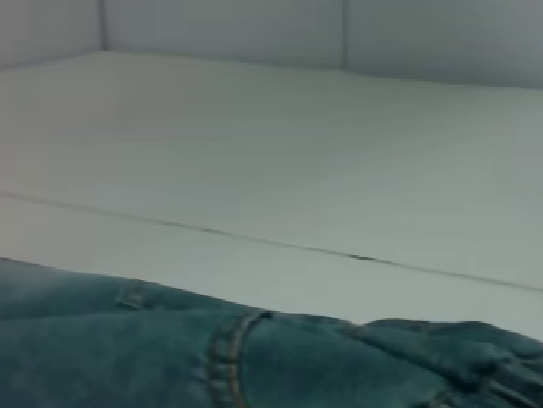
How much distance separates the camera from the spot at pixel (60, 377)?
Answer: 36.4 cm
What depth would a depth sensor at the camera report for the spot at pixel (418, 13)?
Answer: 105.2 cm
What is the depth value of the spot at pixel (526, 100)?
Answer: 98.0 cm
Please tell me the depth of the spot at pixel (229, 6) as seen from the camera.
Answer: 116.4 cm
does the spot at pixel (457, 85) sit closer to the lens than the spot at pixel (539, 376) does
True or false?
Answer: false
